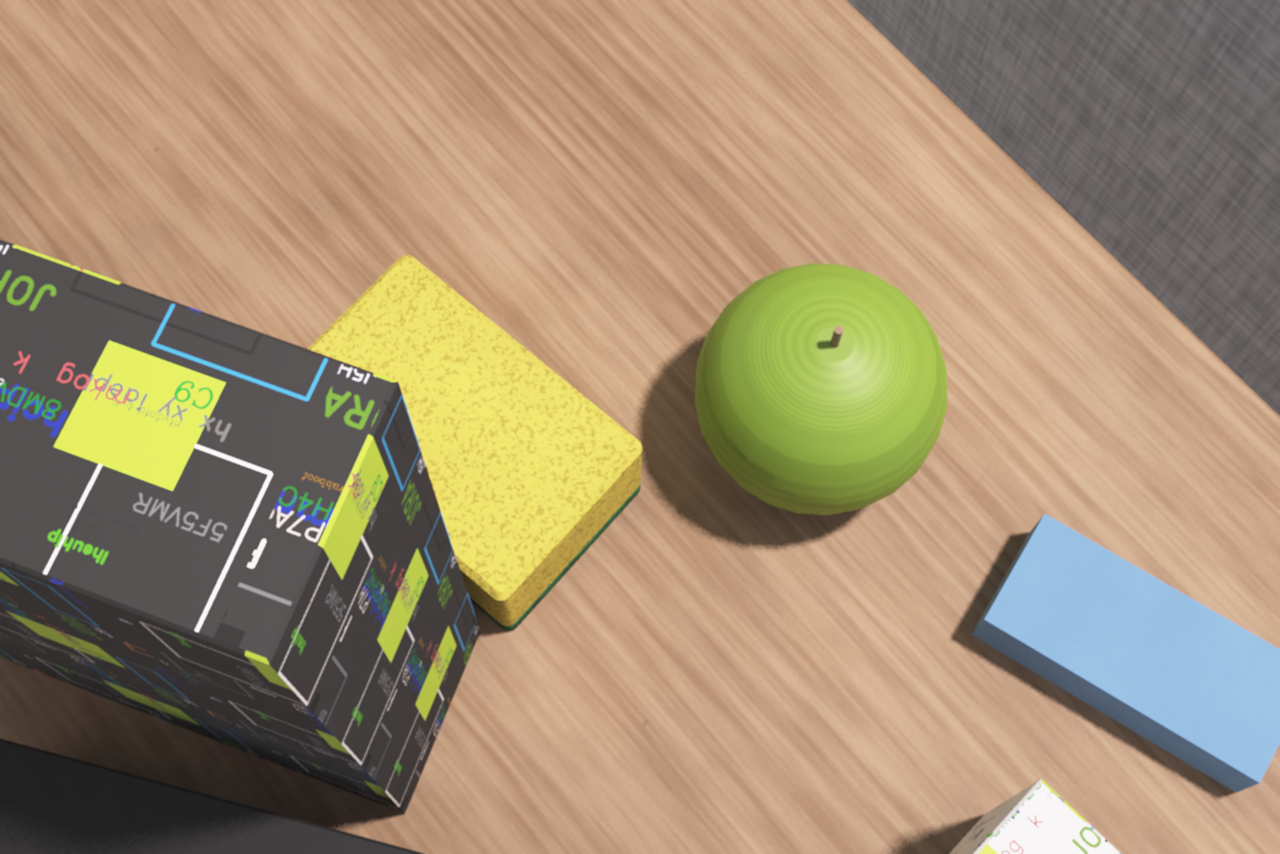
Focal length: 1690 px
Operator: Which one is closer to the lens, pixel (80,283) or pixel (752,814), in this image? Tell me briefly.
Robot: It looks like pixel (80,283) is nearer.
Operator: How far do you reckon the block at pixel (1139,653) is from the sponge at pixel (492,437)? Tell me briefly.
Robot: I get 20.0cm.
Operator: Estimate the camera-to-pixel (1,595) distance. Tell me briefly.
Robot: About 35.6cm from the camera.
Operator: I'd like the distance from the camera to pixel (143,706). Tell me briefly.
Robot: Maybe 48.4cm.
